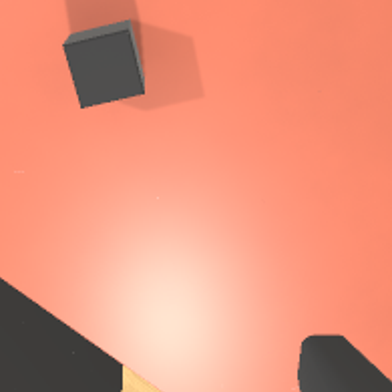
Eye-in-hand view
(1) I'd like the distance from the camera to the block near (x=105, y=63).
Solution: 10.8 in.
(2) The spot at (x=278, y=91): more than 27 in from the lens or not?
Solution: No.
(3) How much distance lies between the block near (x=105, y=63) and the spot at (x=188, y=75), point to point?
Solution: 2.3 in.
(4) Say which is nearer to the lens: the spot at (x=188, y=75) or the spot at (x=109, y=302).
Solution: The spot at (x=188, y=75).
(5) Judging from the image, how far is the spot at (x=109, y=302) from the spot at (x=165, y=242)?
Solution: 2.4 in.
